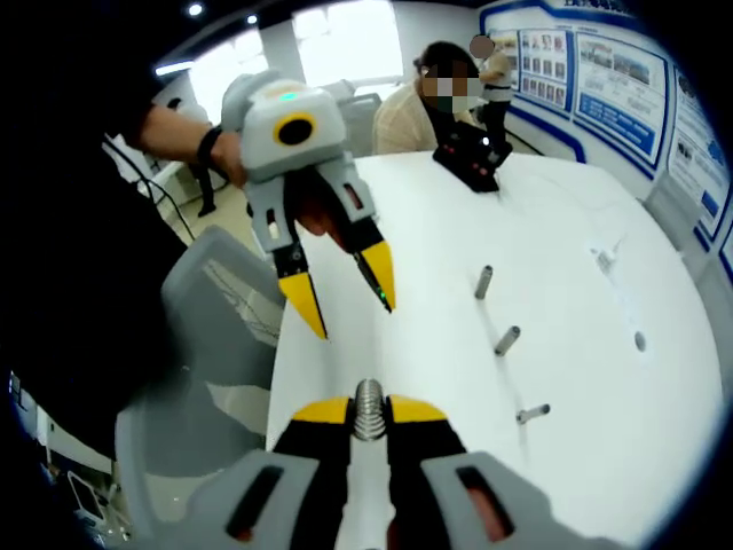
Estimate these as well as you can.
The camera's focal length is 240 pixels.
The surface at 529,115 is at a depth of 204.4 cm.
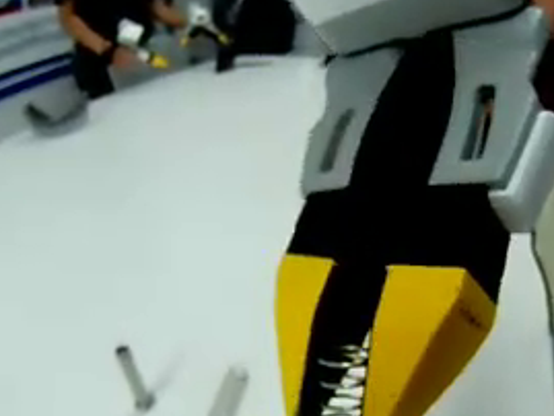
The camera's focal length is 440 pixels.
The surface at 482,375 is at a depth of 29.7 cm.
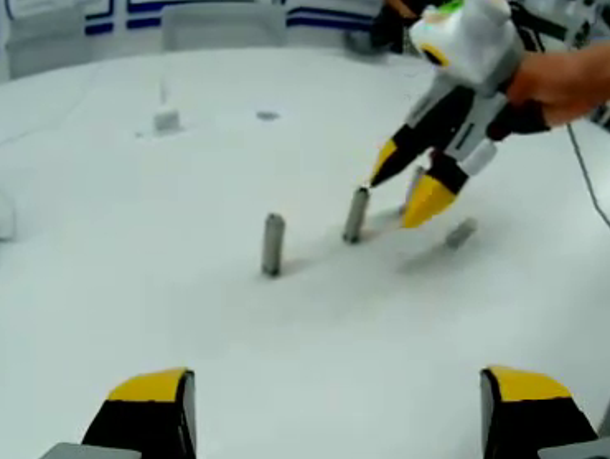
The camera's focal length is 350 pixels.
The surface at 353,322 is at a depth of 25.9 cm.
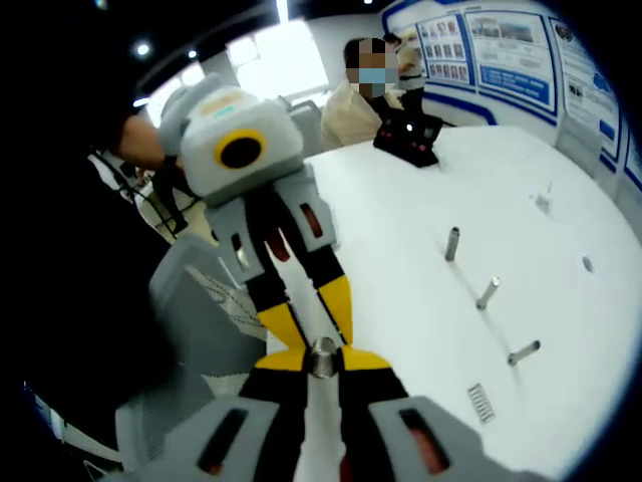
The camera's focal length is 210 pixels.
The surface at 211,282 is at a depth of 28.0 cm.
